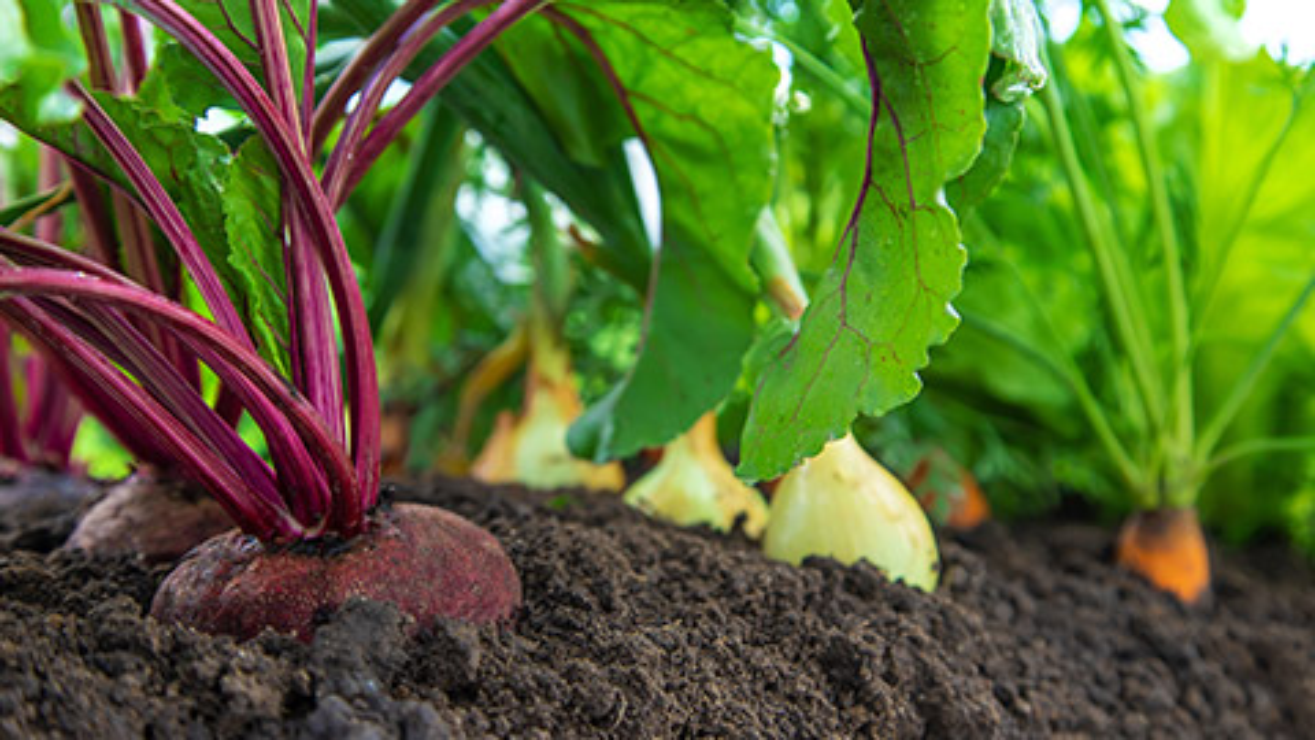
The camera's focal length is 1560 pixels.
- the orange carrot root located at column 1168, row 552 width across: 3.3 centimeters
